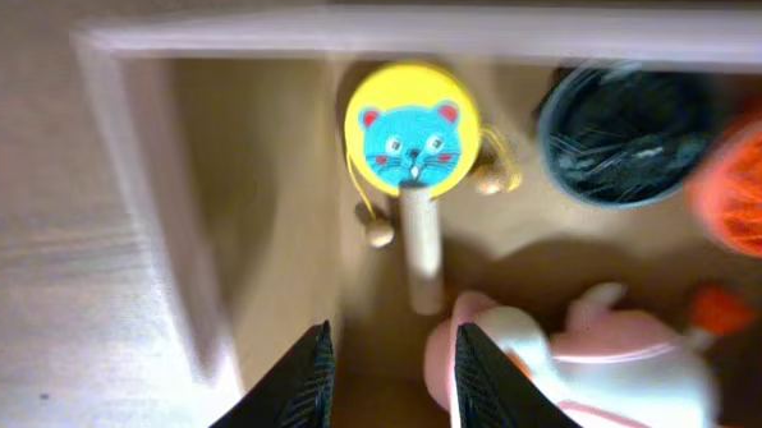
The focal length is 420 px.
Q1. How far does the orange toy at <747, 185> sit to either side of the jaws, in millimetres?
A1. Approximately 108 mm right.

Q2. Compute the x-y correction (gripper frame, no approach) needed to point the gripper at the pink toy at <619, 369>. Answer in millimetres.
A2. You'd move 81 mm right and 49 mm down.

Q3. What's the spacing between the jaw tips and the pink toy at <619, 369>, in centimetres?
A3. The gap is 10.1 cm.

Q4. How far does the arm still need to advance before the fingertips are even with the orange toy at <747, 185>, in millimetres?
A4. Something like 45 mm.

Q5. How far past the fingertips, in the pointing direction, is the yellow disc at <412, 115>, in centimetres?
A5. About 7.6 cm, forward only.

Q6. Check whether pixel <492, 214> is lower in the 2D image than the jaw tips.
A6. No.

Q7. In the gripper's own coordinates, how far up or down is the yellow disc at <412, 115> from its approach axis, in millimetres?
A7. You'd move 34 mm up.

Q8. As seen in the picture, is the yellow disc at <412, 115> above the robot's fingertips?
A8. Yes.

